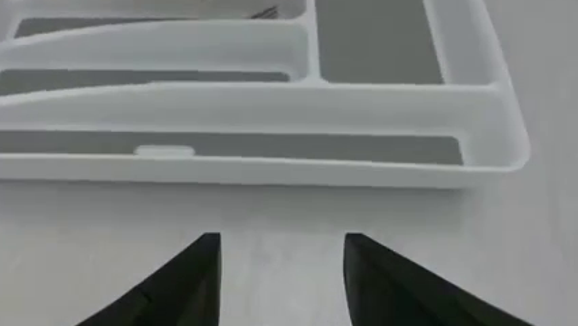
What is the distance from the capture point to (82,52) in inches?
12.85

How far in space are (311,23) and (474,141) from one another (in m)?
0.139

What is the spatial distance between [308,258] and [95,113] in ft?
0.581

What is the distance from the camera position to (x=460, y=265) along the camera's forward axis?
278 millimetres

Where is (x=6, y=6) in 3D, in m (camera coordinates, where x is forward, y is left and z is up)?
(0.346, 0.238, 0.132)

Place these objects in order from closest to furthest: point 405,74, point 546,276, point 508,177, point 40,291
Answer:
point 40,291 → point 546,276 → point 508,177 → point 405,74

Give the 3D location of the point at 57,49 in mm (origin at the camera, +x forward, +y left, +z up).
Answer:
(324, 179, 88)

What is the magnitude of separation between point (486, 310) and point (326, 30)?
33.1 cm

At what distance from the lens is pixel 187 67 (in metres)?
0.340

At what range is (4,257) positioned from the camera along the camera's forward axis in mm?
259

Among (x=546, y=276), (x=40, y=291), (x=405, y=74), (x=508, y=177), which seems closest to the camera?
(x=40, y=291)

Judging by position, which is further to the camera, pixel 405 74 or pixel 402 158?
pixel 405 74

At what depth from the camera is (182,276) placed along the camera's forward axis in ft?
0.252

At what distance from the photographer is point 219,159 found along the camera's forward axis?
0.252 metres

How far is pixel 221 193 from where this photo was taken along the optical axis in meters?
0.292

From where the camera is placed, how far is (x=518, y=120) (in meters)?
0.281

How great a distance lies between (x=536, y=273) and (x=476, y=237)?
0.038 m

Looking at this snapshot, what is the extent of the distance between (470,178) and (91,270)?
23.7 cm

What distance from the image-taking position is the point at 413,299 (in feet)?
0.239

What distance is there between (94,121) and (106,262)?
0.343 feet

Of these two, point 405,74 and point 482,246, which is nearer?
point 482,246

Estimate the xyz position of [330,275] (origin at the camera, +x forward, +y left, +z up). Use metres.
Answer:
(0.269, -0.024, -0.068)

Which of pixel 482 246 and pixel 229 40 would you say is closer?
pixel 482 246
